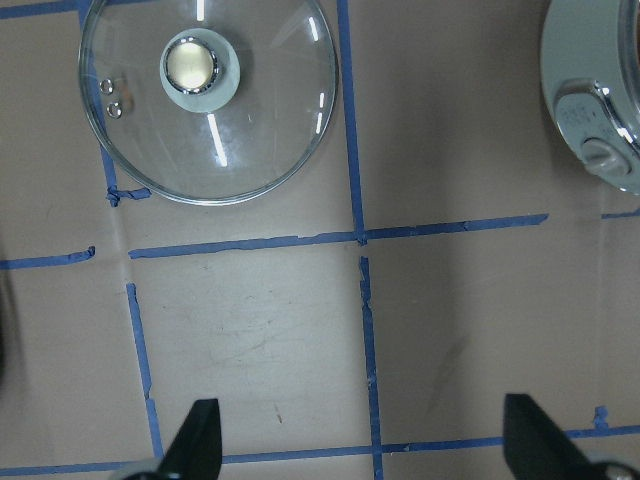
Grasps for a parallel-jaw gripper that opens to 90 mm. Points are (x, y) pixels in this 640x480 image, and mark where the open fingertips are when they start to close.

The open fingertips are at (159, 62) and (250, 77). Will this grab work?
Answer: Yes

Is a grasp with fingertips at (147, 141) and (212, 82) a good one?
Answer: No

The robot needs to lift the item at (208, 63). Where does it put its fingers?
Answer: [[178, 117], [226, 25]]

